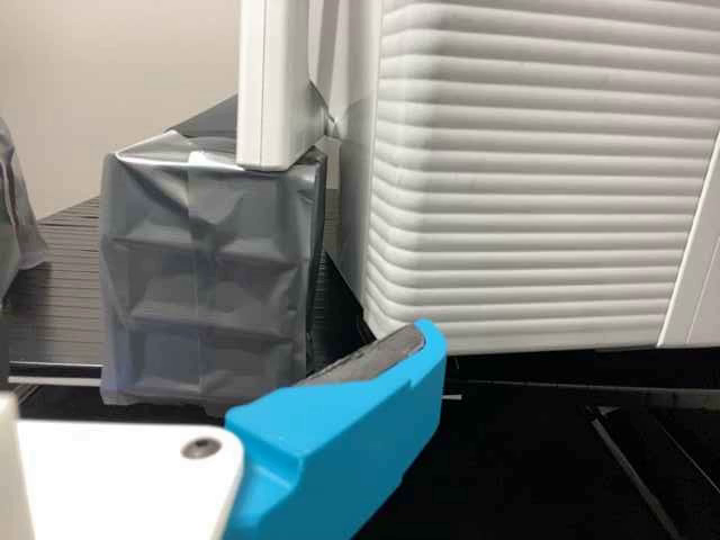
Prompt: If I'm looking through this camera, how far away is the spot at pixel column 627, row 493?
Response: 402 millimetres

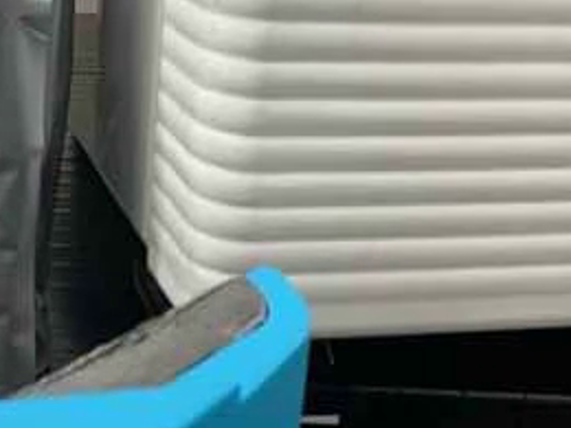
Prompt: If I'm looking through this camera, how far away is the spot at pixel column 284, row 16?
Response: 181 millimetres

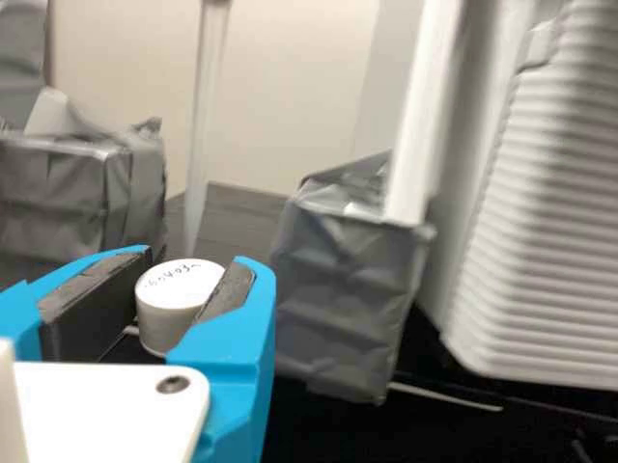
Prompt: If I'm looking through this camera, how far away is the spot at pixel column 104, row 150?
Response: 280 millimetres

